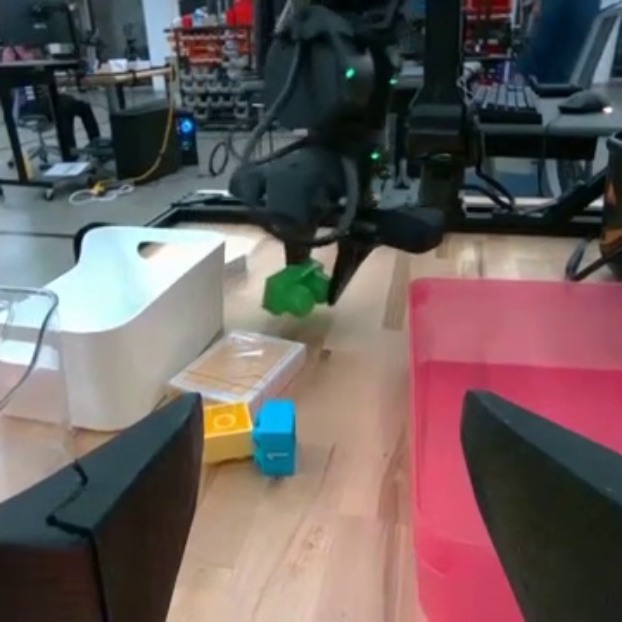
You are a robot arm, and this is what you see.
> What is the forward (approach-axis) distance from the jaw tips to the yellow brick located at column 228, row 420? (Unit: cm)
20.8 cm.
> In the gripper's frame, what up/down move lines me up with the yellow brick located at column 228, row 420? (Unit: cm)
In the tool frame, the vertical correction needed to align with the yellow brick located at column 228, row 420 is 12.4 cm down.
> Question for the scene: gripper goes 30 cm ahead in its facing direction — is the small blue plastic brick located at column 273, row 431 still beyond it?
No.
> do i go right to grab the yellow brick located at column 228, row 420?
No.
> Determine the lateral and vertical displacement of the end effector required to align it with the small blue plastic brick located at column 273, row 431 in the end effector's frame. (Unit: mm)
The gripper should go 17 mm to the left and 116 mm down.
